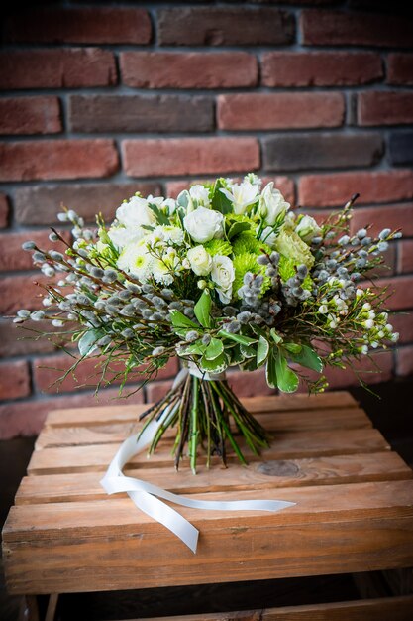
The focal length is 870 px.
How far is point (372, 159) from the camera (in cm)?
128.1
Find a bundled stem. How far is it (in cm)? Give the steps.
Location: (204, 421)
Opposite edges: (147, 410), (268, 436)
Size in pixels = √((268 − 147)² + (436 − 410)²) = 124 px
Actual size ≈ 14.8 cm
Depth = focal length × actual size / size in pixels = 870 × 14.8 / 124 = 103.8 cm
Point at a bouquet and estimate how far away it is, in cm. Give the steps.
Location: (217, 302)
Opposite edges: (21, 310), (383, 302)
Size in pixels = √((383 − 21)² + (310 − 302)²) = 362 px
Actual size ≈ 39.0 cm
Depth = focal length × actual size / size in pixels = 870 × 39.0 / 362 = 93.7 cm
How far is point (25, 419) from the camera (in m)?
1.243
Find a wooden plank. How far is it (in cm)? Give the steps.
Location: (164, 455)
Opposite edges: (28, 467), (384, 440)
Size in pixels = √((384 − 28)² + (467 − 440)²) = 357 px
Actual size ≈ 43.3 cm
Depth = focal length × actual size / size in pixels = 870 × 43.3 / 357 = 105.5 cm
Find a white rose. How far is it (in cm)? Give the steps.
Location: (223, 277)
Opposite edges: (220, 255), (226, 303)
Size in pixels = √((226 − 220)² + (303 − 255)²) = 48 px
Actual size ≈ 4.9 cm
Depth = focal length × actual size / size in pixels = 870 × 4.9 / 48 = 88.8 cm
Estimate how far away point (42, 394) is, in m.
1.243
